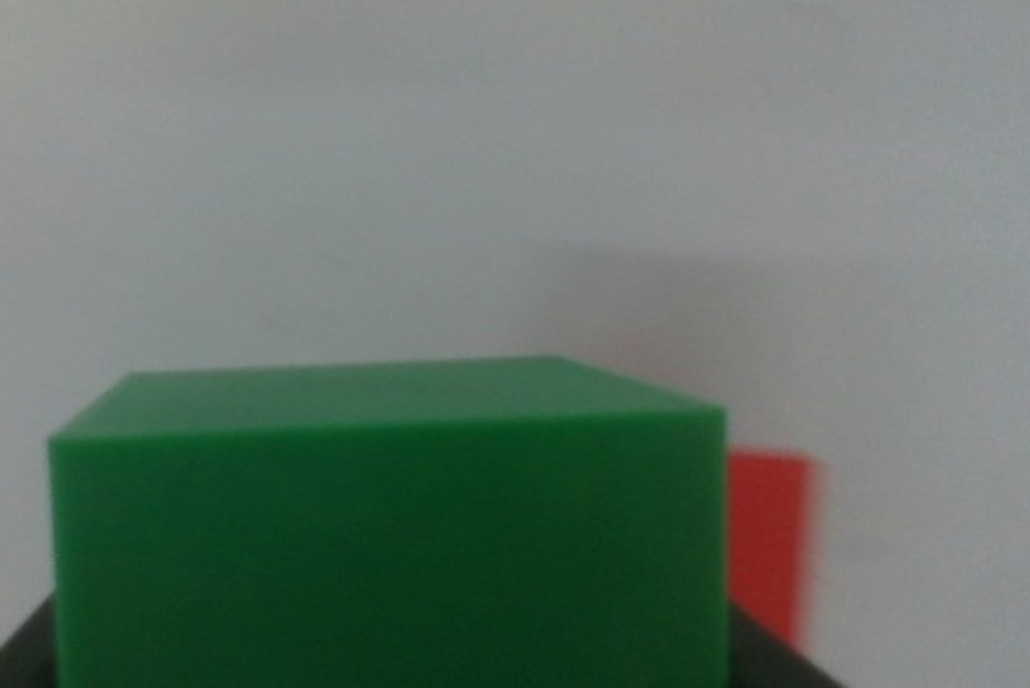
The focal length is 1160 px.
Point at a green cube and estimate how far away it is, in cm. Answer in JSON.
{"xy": [387, 588], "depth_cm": 10.4}
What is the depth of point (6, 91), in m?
0.258
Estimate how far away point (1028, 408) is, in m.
0.304
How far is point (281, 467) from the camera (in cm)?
10.3
